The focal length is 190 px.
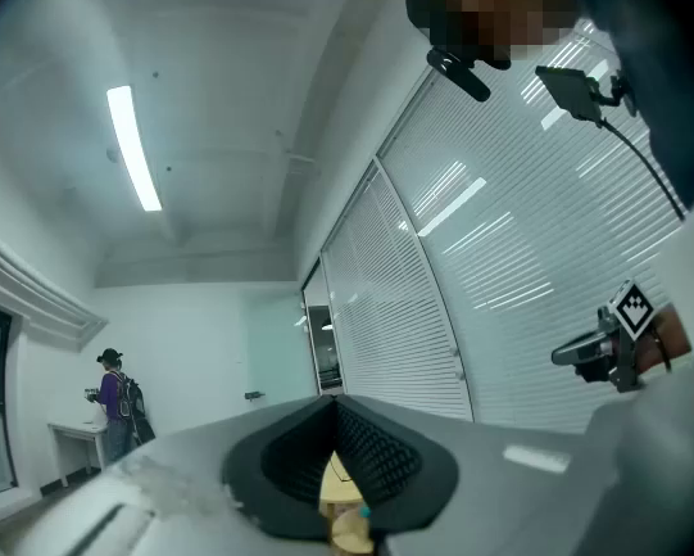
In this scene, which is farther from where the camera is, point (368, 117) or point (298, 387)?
point (298, 387)

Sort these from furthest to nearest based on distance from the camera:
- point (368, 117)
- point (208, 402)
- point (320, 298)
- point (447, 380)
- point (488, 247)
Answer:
point (320, 298) > point (208, 402) > point (368, 117) > point (447, 380) > point (488, 247)

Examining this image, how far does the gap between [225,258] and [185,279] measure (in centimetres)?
63.3

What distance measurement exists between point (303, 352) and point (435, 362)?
1844 millimetres

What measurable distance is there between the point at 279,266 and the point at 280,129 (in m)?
1.797

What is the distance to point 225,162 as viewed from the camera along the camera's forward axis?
1.801 m

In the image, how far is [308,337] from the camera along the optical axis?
2.395 metres

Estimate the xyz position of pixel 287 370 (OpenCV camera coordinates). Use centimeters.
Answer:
(-70.0, 111.6, 210.3)

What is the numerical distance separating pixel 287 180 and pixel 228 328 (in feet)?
6.564

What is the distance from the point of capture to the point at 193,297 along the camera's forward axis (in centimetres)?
201.3

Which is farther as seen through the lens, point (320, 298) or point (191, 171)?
point (320, 298)

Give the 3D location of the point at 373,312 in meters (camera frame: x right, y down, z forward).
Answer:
(0.178, 0.226, 1.251)

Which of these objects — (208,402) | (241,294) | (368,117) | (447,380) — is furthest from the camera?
(241,294)

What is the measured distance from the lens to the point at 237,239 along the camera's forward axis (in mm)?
2713

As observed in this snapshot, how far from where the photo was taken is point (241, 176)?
2048mm

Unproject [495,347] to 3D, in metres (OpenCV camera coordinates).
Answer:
(0.532, 0.233, 0.579)

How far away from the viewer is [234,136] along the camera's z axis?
1599 mm

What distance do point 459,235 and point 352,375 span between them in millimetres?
1245

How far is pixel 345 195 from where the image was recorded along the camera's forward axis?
1.432m

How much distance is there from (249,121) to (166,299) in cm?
230.6

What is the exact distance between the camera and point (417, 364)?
0.903 m

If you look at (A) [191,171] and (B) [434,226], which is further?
(A) [191,171]

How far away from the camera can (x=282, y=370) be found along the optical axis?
2079mm
